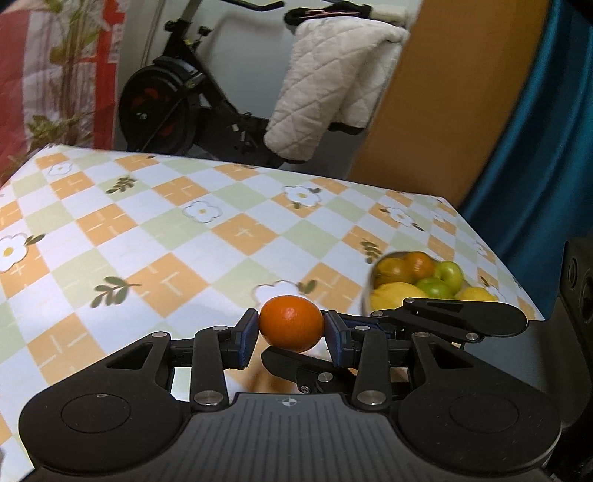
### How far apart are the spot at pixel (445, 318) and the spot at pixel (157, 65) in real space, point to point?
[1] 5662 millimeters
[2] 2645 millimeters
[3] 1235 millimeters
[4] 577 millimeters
3

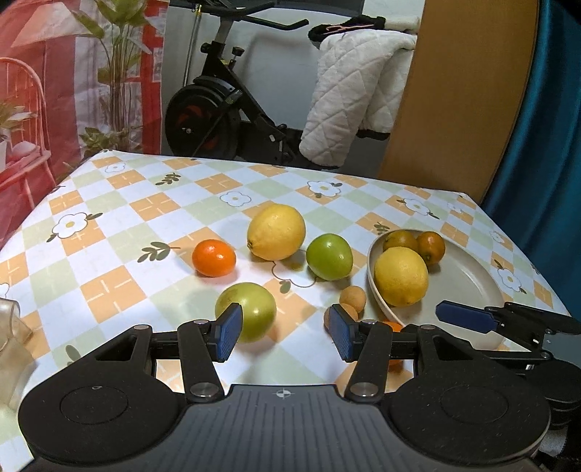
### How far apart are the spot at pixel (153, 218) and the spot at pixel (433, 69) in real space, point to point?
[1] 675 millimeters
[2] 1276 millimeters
1

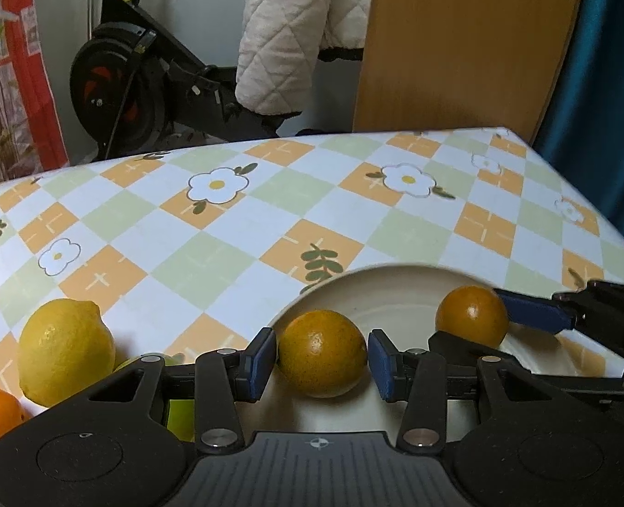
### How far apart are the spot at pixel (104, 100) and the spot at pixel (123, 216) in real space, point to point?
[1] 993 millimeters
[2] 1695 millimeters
1

